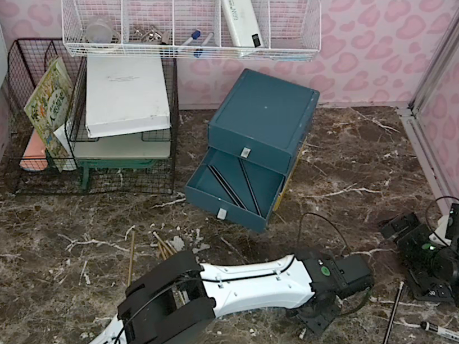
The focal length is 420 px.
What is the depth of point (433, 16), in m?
1.056
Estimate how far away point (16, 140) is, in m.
1.161
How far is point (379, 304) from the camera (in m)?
0.872
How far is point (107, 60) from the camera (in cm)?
100.0
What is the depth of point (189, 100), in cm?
124.9
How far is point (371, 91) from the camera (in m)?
1.241
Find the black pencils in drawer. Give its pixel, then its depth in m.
(228, 190), 0.952 m
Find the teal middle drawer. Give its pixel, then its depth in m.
(246, 191), 0.947 m
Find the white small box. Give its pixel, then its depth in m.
(238, 1), 0.929 m
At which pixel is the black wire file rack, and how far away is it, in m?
(78, 123), 0.940 m
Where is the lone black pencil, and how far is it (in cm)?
(391, 318), 84.7 cm
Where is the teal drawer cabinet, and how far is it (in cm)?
(262, 117), 90.2 cm
